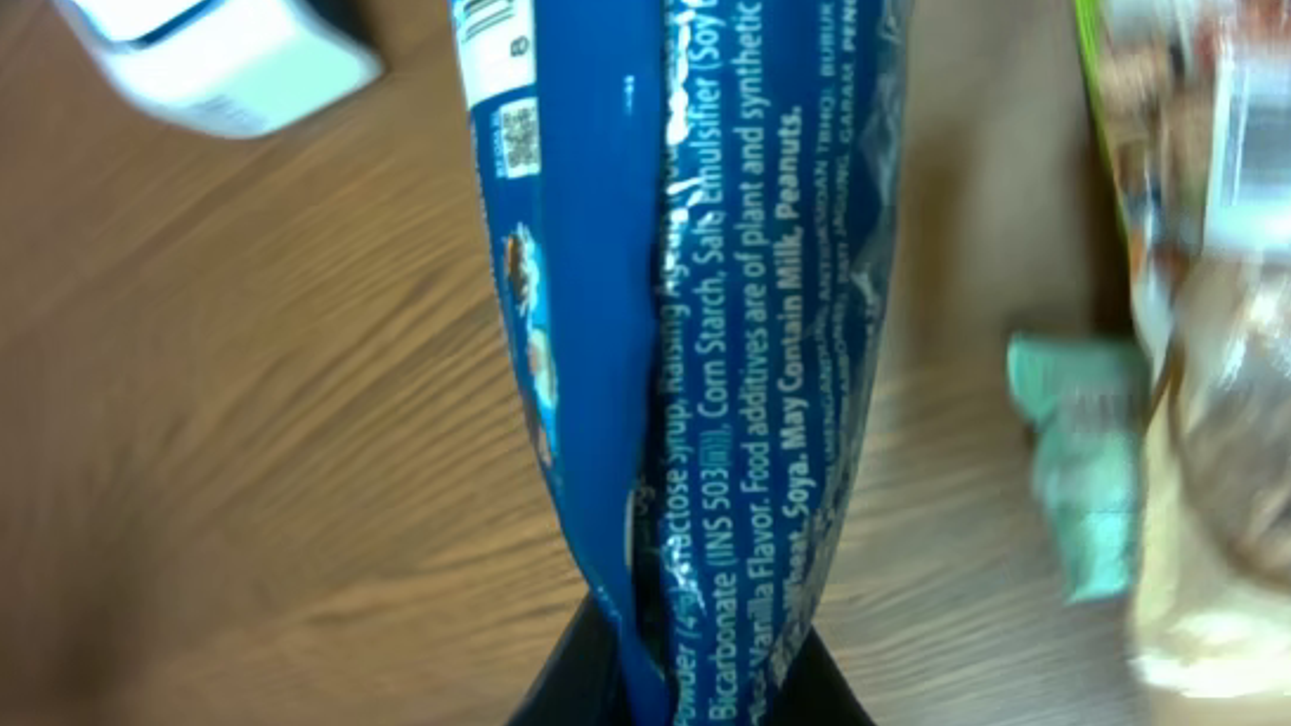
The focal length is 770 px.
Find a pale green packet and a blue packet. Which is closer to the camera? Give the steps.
Pale green packet: pixel (1079, 379), depth ≈ 24.5 cm
Blue packet: pixel (684, 29), depth ≈ 5.6 cm
Comparison: 5.6 < 24.5
Closer to the camera: blue packet
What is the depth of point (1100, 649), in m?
0.268
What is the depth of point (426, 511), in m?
0.360
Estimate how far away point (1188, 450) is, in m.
0.201
